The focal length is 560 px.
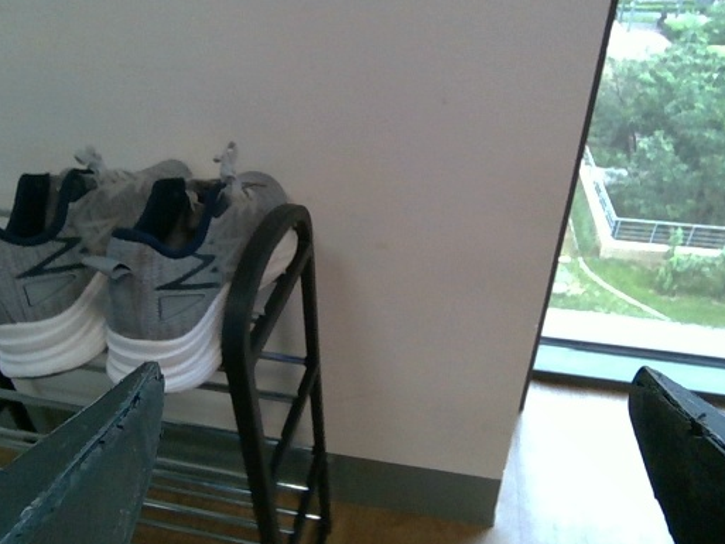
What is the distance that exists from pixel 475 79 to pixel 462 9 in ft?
0.20

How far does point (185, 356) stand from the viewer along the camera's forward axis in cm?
39.6

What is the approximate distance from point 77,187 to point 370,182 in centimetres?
26.9

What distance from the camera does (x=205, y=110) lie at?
543 millimetres

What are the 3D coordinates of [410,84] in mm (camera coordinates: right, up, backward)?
(43, 170, -505)

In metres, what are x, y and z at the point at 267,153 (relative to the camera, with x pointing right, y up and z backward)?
(-0.094, 0.118, -0.555)

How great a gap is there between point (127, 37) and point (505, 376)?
0.55 metres

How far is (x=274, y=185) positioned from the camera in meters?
0.56

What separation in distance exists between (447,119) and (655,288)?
2.682ft

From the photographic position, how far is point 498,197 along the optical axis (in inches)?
21.79

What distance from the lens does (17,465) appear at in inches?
2.83

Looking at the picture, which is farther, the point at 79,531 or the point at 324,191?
the point at 324,191

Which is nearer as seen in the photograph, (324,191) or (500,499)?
(324,191)

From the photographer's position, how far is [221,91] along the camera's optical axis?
532mm

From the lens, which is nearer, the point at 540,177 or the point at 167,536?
the point at 540,177

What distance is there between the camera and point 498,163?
1.754 ft

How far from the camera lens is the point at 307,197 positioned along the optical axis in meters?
0.57

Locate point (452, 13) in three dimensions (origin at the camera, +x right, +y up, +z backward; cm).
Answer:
(7.6, 21.8, -46.7)

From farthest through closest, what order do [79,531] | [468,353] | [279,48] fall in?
[468,353] > [279,48] > [79,531]

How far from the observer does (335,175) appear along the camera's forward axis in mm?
560

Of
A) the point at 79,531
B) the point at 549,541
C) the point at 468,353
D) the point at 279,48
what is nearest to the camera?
the point at 79,531

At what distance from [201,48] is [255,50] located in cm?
5.3

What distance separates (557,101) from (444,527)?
0.68 metres
